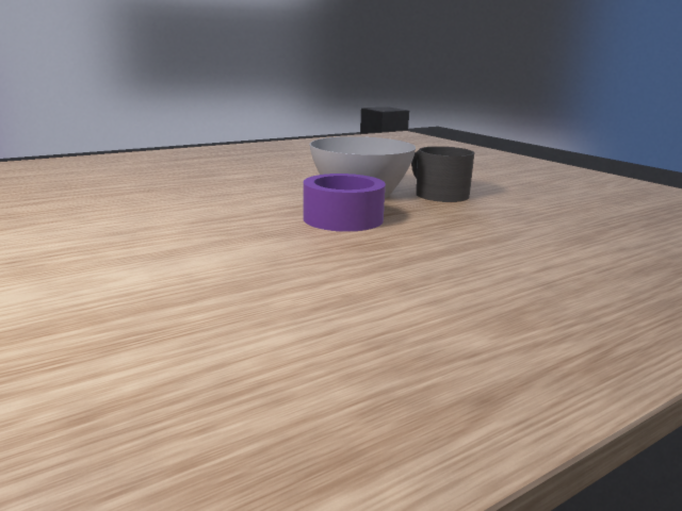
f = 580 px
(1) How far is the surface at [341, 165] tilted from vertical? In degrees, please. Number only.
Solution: 18
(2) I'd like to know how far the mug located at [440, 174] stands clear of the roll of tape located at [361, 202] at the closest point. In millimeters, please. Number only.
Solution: 113
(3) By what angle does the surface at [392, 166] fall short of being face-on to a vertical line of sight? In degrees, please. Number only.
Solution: 72
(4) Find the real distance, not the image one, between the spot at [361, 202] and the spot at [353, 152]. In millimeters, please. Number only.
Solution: 253
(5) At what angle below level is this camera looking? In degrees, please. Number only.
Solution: 20
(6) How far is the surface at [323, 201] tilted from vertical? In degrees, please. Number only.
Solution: 0
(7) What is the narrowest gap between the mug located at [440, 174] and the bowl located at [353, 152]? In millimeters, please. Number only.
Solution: 7
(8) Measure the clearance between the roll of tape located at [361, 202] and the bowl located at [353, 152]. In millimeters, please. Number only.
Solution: 16
